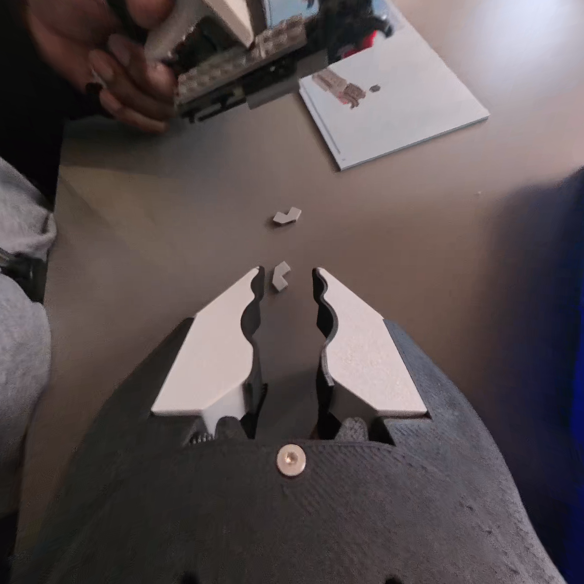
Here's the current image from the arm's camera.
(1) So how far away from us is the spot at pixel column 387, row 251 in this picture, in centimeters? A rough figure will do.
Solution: Roughly 17 centimeters.
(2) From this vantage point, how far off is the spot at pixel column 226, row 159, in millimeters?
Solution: Roughly 211 millimeters.
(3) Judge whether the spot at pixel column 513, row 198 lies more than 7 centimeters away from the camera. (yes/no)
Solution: Yes.
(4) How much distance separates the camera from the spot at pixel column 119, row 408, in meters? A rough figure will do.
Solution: Roughly 0.06 meters.
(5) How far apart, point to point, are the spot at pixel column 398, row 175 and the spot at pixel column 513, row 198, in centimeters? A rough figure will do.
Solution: Roughly 8 centimeters.
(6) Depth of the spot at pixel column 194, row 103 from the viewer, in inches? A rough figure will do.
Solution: Roughly 6 inches.
